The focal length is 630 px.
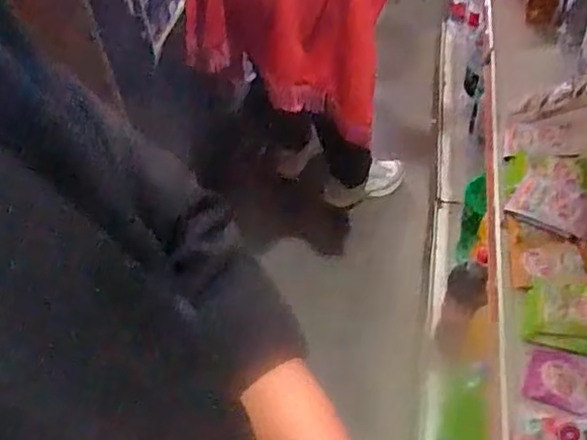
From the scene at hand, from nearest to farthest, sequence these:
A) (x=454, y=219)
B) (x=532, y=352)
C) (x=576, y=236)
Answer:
(x=532, y=352) → (x=576, y=236) → (x=454, y=219)

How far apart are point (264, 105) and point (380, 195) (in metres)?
0.426

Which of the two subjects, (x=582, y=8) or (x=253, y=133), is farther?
(x=253, y=133)

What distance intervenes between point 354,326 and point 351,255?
9.76 inches

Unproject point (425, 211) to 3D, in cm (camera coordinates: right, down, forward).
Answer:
(37.9, -2.5, 180.7)

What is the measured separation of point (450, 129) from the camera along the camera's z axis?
1738 millimetres

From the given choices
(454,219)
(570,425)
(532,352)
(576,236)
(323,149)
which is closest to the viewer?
(570,425)

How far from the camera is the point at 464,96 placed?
1.940 m

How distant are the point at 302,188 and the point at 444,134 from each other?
0.436 metres

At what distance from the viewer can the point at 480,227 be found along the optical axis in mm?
1264

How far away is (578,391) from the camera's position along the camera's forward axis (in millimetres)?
779

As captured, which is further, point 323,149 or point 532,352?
point 323,149

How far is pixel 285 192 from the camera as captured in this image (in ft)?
6.136

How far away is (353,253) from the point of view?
70.57 inches

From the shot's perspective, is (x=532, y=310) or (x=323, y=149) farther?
(x=323, y=149)

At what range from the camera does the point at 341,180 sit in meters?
1.848

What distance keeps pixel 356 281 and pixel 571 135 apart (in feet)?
2.544

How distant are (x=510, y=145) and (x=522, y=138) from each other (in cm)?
2.6

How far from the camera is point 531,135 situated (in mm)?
1093

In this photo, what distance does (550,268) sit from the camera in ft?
2.923

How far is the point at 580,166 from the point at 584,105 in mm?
130

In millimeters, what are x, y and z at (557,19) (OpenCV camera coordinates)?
(551, -419, 1324)

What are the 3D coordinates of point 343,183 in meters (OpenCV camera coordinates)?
(0.145, -0.108, 1.844)
